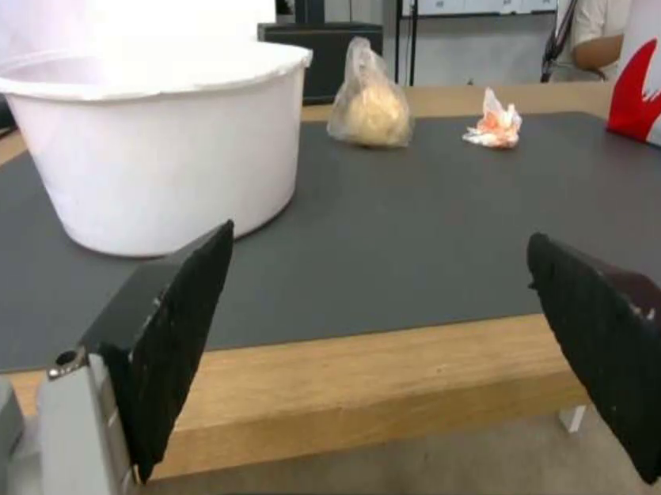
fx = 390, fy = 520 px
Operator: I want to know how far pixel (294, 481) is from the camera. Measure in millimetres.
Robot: 1014 millimetres
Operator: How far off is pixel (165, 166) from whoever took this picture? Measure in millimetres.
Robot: 230 millimetres
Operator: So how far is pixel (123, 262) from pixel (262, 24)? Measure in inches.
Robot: 17.8 inches
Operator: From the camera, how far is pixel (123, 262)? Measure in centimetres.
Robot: 26.0 centimetres
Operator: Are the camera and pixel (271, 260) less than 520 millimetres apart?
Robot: yes
